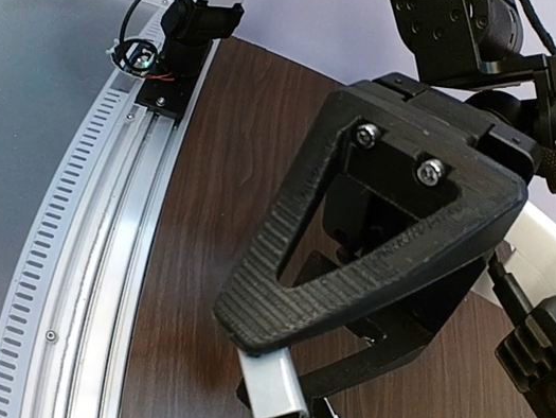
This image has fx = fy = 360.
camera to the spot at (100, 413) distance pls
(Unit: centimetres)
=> 25.5 centimetres, roughly.
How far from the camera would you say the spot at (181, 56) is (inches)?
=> 17.6 inches from the camera.
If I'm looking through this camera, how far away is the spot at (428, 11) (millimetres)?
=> Maybe 151 millimetres.
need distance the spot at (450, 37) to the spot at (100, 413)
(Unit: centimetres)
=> They're about 37.1 centimetres apart.
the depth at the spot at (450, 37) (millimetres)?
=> That's 146 millimetres.
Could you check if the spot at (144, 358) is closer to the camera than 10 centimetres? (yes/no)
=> no
